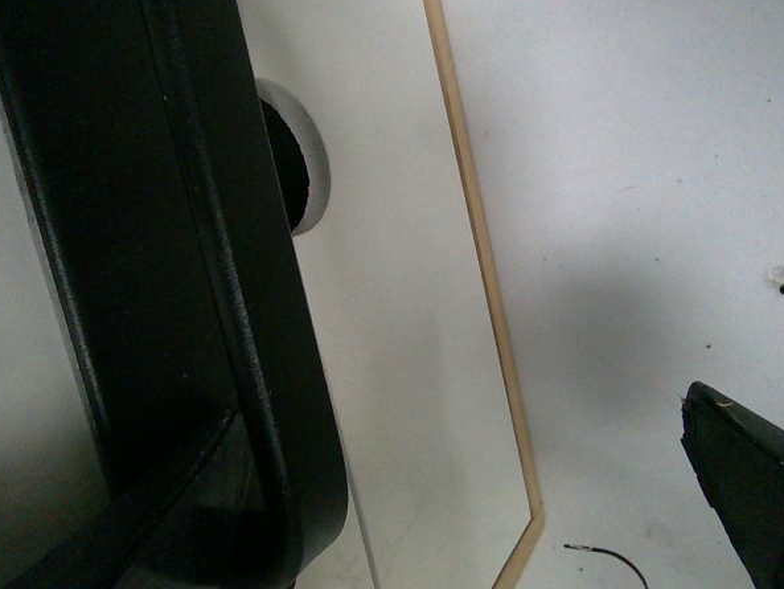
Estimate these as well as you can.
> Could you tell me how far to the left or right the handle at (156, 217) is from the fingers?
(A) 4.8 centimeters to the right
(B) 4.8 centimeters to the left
(B)
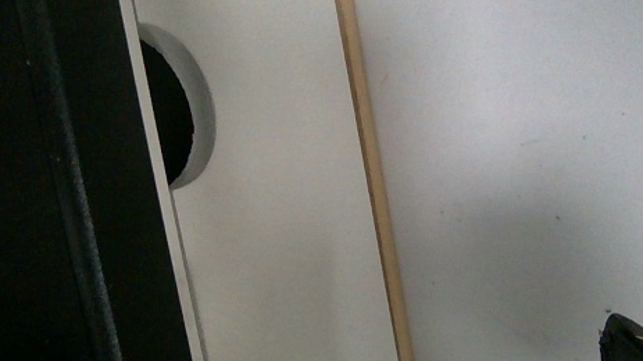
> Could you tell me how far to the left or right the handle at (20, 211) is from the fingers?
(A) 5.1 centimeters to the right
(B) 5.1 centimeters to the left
(B)
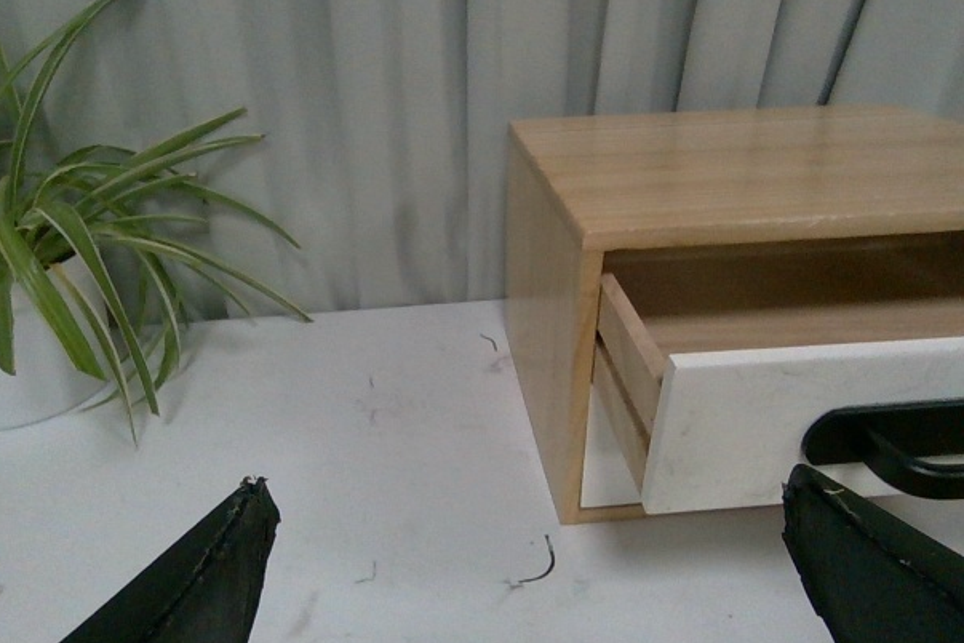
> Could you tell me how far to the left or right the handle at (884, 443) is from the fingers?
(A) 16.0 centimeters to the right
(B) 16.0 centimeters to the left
(A)
